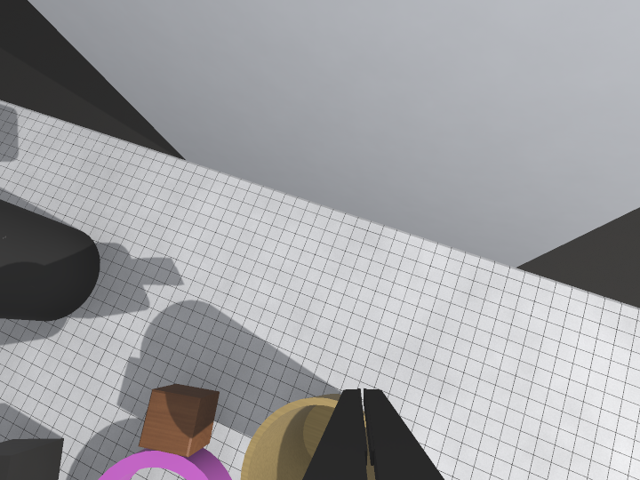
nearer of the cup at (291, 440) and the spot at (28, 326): the cup at (291, 440)
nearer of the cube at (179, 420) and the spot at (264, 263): the cube at (179, 420)
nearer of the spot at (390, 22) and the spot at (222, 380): the spot at (222, 380)
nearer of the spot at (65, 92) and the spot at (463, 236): the spot at (463, 236)
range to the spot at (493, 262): 25 cm
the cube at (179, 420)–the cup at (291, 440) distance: 7 cm
